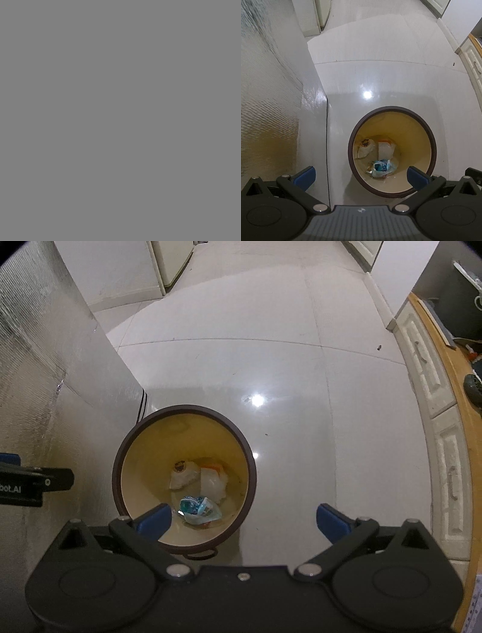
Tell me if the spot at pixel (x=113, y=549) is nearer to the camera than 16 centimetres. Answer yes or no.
Yes
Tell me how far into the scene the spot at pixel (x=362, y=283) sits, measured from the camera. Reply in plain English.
Around 91.3 centimetres.
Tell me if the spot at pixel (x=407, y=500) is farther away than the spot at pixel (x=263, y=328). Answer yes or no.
No
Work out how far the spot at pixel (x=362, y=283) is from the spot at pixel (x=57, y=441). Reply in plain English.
About 152.7 centimetres apart.
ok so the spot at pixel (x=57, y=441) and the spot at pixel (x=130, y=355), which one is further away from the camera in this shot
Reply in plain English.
Probably the spot at pixel (x=130, y=355).
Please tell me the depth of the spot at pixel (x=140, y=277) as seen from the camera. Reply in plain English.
Somewhere near 68.9 centimetres.
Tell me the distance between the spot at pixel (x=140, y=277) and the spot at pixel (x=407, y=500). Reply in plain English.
~138.3 centimetres
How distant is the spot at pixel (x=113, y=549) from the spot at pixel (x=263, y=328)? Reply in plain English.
Straight line: 86.2 centimetres.
